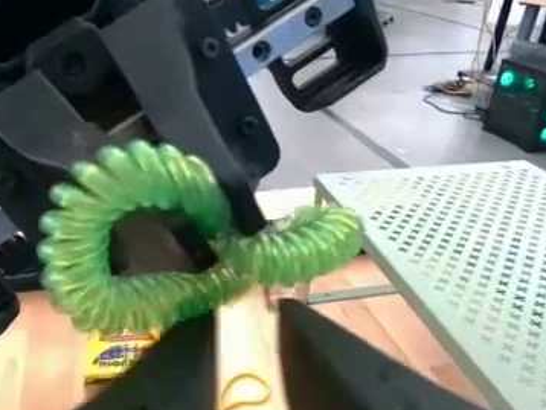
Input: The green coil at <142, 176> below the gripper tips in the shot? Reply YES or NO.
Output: NO
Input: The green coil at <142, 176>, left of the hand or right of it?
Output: left
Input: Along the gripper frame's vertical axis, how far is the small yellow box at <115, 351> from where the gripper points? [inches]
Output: 8.4 down
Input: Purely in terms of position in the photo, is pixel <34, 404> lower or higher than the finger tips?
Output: lower
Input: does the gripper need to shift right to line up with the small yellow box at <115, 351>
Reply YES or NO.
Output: NO
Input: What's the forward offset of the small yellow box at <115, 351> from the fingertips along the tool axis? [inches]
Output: 12.2
